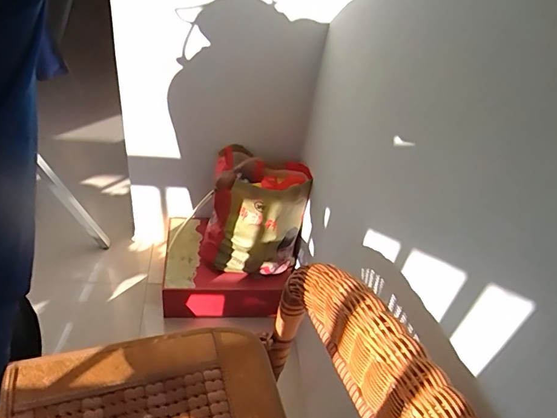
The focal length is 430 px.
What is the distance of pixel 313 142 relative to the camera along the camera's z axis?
1102 millimetres

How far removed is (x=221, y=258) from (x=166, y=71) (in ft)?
1.633

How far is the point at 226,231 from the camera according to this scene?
109.9 centimetres

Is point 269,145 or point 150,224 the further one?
point 150,224

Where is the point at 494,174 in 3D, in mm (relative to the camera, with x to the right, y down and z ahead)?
(310, -49, 636)

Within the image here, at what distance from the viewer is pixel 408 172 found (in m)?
0.833

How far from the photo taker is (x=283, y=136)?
3.743 feet

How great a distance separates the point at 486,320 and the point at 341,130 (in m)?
0.655

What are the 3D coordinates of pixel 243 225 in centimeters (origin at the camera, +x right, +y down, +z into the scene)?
(-8.7, 4.1, 106.8)

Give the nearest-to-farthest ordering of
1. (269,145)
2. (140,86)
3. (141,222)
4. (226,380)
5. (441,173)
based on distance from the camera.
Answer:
(226,380)
(441,173)
(140,86)
(269,145)
(141,222)

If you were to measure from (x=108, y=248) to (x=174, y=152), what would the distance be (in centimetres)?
40.2

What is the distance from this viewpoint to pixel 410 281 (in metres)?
0.563

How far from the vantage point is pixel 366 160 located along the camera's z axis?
931mm

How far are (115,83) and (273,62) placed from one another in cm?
39.1

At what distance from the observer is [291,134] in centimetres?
113.4

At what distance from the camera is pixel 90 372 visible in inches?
24.27

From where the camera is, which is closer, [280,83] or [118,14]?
[118,14]

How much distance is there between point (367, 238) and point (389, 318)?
26.2 centimetres

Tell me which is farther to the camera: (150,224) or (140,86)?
(150,224)

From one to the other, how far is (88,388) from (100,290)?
2.279 feet

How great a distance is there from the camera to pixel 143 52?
0.997 metres

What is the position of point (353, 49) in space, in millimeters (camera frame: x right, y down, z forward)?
(151, -321, 877)

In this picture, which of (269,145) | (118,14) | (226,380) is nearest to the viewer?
(226,380)
